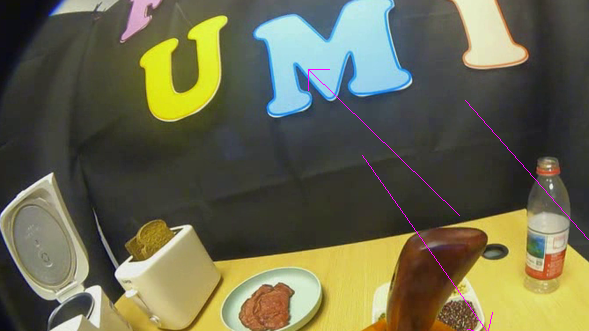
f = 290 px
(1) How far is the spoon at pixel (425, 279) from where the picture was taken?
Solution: 7.2 centimeters
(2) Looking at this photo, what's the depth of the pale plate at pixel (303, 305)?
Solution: 43.4 centimeters
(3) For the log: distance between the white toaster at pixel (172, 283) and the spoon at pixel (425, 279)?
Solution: 54.0 centimeters
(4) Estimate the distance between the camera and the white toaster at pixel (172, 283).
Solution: 47.5 centimeters
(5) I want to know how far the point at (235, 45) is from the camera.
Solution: 71.1 centimeters
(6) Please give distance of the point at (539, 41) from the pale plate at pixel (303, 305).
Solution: 86.3 centimeters
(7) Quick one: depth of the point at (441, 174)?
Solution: 58.5 centimeters
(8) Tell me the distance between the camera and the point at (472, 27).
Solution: 50.7 centimeters
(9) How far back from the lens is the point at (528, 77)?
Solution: 47.2 centimeters
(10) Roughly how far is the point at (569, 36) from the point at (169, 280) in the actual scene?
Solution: 107.5 centimeters
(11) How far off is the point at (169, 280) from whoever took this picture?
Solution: 47.1 centimeters
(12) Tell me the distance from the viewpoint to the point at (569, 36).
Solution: 37.0 centimeters
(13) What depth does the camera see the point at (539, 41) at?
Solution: 43.9 centimeters
